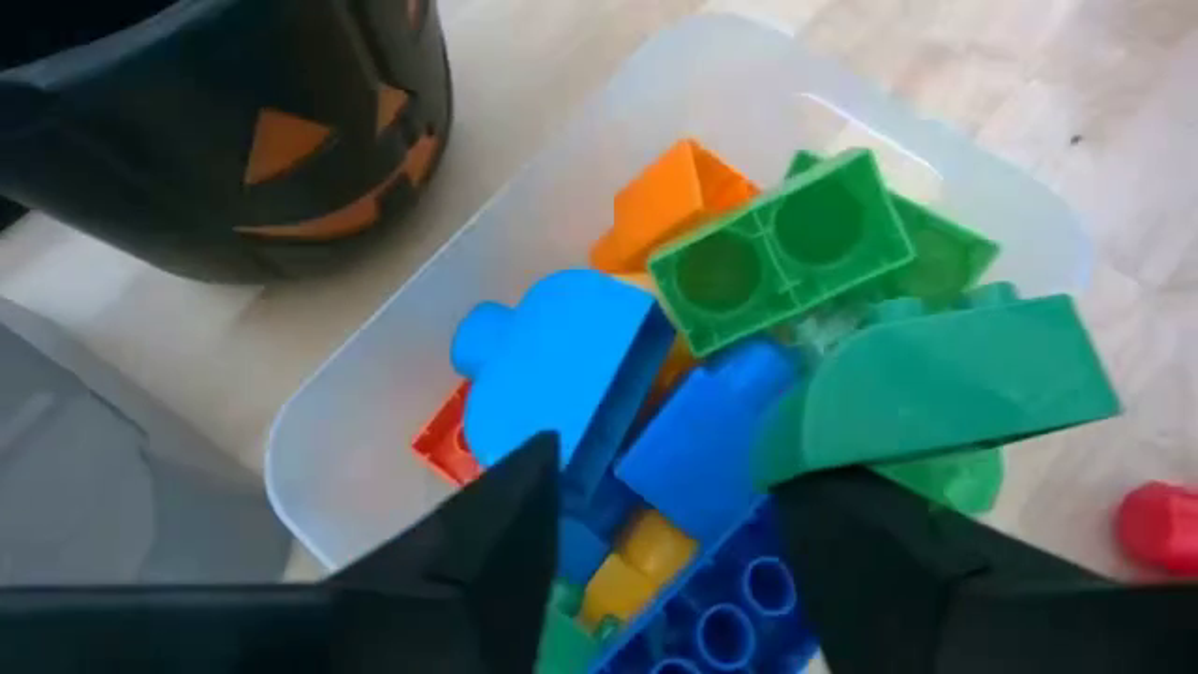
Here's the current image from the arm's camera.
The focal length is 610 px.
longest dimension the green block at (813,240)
2.4 inches
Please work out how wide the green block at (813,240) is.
1.2 inches
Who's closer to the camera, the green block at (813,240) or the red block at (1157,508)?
The green block
